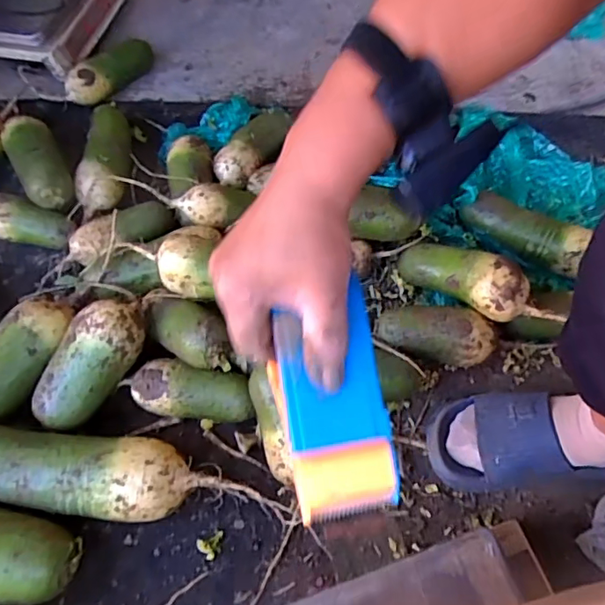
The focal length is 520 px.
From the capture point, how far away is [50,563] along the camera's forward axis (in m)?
0.471

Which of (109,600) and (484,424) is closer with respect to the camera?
(109,600)

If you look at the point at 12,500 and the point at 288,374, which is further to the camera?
the point at 12,500

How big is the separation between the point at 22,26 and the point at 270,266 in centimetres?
74.5

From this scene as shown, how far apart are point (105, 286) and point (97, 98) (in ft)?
1.231

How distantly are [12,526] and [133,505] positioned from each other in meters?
0.107

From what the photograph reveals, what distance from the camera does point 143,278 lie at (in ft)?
2.073

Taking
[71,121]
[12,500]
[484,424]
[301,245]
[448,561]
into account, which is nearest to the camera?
[301,245]

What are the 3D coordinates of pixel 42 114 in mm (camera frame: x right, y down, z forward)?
(-413, -299, 831)

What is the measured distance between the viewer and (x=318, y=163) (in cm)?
28.9

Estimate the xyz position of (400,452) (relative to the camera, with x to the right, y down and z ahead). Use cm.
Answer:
(11.2, 17.1, 59.8)

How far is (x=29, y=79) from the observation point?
31.97 inches

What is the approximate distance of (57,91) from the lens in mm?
819

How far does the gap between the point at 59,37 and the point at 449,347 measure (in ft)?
2.474

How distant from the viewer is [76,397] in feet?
1.807

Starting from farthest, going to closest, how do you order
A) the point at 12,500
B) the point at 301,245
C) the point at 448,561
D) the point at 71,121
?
the point at 71,121, the point at 12,500, the point at 448,561, the point at 301,245

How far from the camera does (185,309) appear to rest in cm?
57.2

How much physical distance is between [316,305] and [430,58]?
14.4cm

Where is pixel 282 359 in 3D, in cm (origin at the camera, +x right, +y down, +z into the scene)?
(-1.2, 3.3, 30.7)

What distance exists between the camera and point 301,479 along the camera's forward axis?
1.000ft

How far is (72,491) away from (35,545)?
52mm

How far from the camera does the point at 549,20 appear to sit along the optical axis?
27.9 centimetres

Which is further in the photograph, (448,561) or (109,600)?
(109,600)
